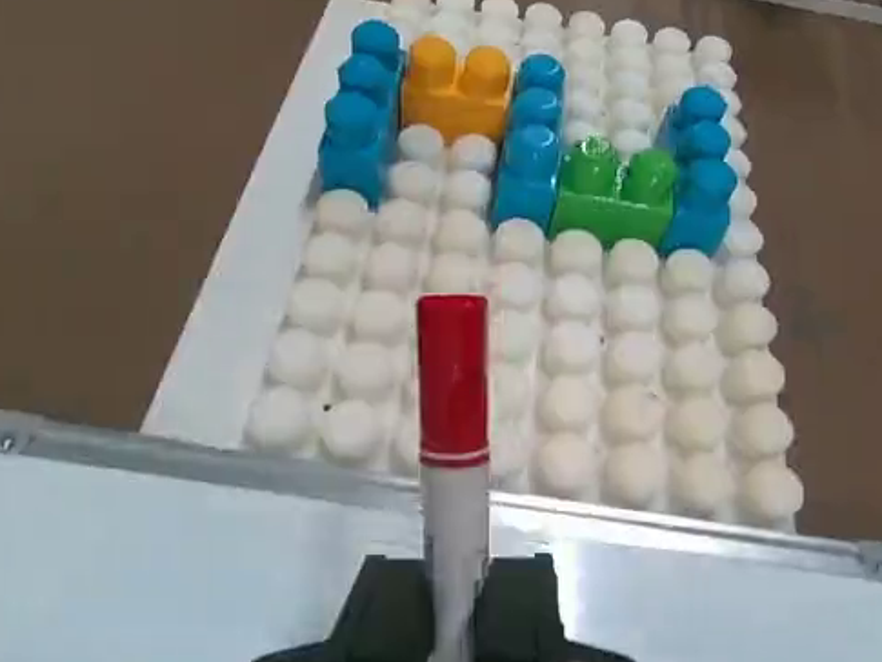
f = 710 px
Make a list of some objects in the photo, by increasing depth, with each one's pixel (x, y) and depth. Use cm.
blue toy block: [355, 150]; 36.0 cm
blue toy block: [526, 180]; 36.7 cm
green toy block: [602, 195]; 37.0 cm
blue toy block: [533, 106]; 37.2 cm
blue toy block: [541, 70]; 39.0 cm
orange toy block: [451, 97]; 40.0 cm

